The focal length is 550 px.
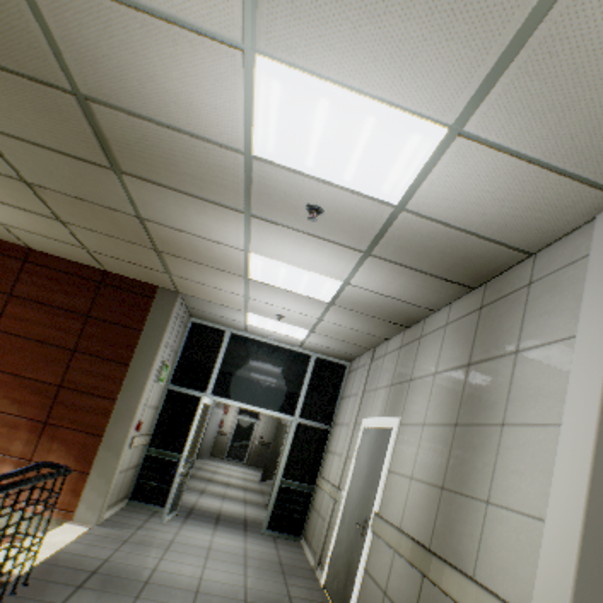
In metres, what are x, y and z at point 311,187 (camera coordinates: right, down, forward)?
(0.10, -0.75, 3.67)

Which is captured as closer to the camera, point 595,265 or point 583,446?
point 583,446

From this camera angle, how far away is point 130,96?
3312mm

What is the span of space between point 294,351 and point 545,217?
24.8 ft

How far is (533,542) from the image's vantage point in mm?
2565

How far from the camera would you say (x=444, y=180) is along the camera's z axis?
9.96ft

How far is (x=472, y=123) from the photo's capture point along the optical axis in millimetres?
2486

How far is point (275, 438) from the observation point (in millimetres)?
19287

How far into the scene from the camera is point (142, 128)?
12.0ft

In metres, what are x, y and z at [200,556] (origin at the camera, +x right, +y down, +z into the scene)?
(-1.22, 3.26, 7.17)

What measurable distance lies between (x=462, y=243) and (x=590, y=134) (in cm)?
153

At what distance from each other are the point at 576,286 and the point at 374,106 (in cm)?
149

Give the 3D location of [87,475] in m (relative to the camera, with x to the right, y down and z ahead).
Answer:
(-2.74, 2.33, 7.73)

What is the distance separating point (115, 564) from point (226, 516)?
4634mm

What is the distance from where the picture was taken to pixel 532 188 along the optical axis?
282cm

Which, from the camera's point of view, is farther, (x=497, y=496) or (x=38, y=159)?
(x=38, y=159)

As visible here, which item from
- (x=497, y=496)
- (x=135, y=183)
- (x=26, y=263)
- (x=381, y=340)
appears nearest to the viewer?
(x=497, y=496)

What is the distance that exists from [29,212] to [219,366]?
4.48 meters

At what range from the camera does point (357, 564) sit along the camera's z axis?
220 inches

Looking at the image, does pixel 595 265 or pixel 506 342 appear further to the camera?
pixel 506 342

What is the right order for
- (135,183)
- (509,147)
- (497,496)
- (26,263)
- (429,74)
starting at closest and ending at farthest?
(429,74), (509,147), (497,496), (135,183), (26,263)

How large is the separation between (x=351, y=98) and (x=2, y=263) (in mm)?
7029

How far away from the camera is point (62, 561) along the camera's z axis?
19.1ft
